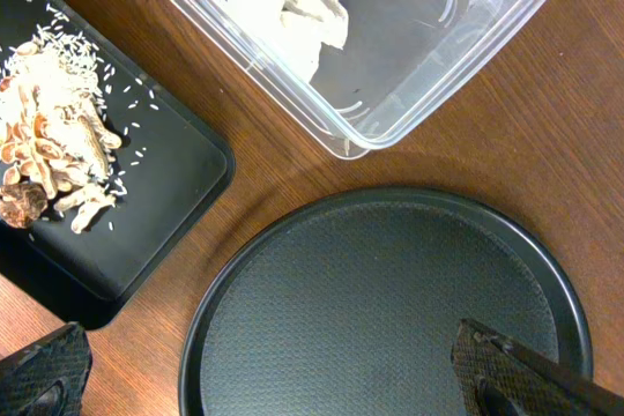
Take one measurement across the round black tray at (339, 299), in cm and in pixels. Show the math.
Real size ~ 32.5 cm
Edges: (202, 302), (577, 300)
Size in pixels = sqrt((577 - 202)**2 + (302 - 300)**2) = 375 px
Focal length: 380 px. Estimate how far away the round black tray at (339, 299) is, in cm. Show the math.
Distance = focal length * real size / size in pixels = 380 * 32.5 / 375 = 32.9 cm
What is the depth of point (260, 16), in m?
0.277
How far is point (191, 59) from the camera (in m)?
0.303
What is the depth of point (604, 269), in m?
0.342
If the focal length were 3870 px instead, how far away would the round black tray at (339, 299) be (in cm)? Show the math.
Distance = focal length * real size / size in pixels = 3870 * 32.5 / 375 = 335.4 cm
